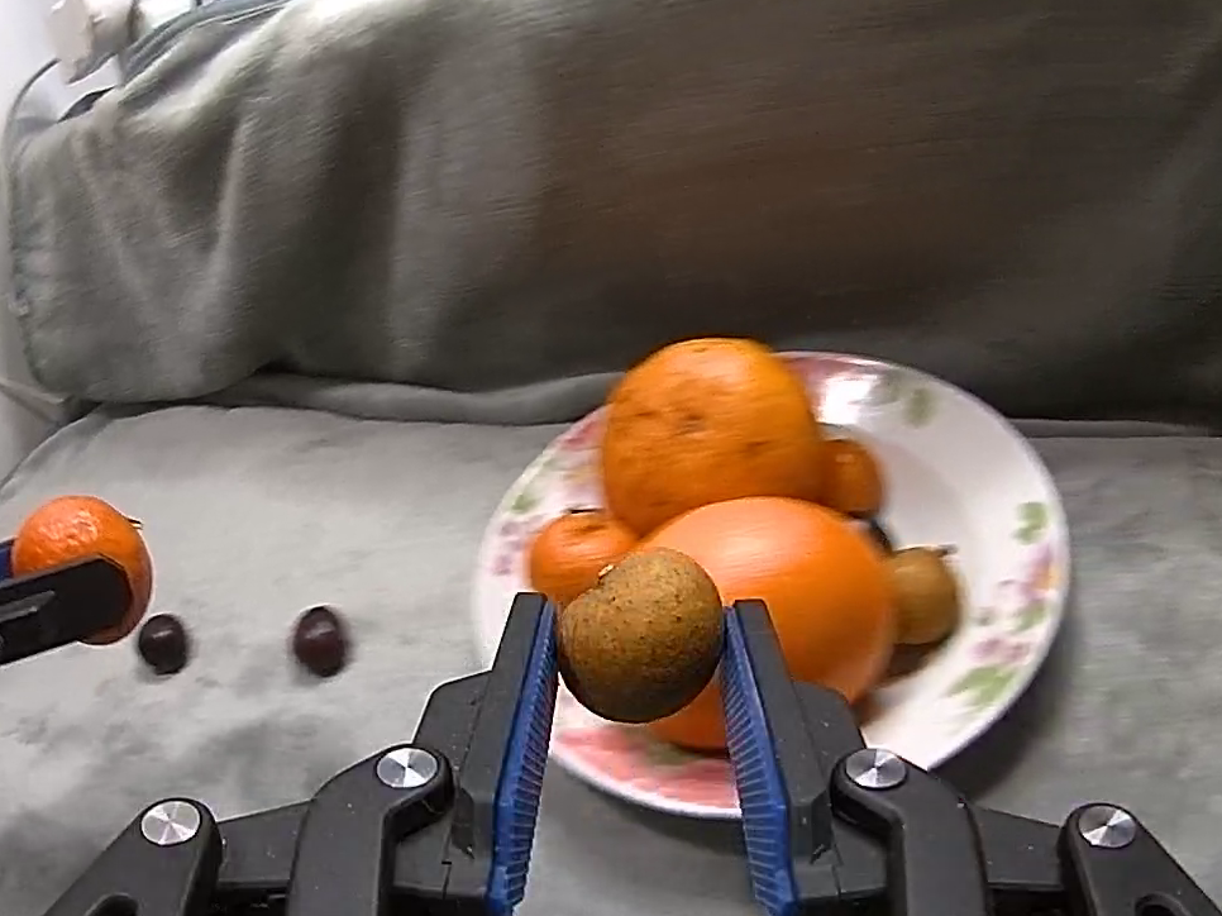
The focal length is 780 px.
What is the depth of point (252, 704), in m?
0.250
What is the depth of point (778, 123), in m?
0.238
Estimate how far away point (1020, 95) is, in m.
0.206
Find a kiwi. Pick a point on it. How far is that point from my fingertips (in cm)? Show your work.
Where the fingertips would meet: pixel (636, 637), depth ≈ 12.9 cm
Kiwi: pixel (640, 638), depth ≈ 10.8 cm
Forward = object depth - fingertip depth = 10.8 - 12.9 = -2.1 cm
Right of the fingertips ≈ 0.0 cm
Down from the fingertips ≈ -0.6 cm
Straight-line distance = √(forward² + right² + down²) = √((-2.1)² + 0.0² + (-0.6)²) = 2.2 cm
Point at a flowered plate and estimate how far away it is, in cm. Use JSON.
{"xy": [964, 477], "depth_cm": 23.7}
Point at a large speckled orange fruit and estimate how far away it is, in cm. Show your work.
Position in the image: (711, 420)
Opposite edges: (603, 449), (811, 409)
Size in the image = √((811 - 603)² + (449 - 409)²) = 212 px
Physical size ≈ 6.5 cm
Depth = focal length · physical size / size in the image = 780 · 6.5 / 212 = 23.9 cm
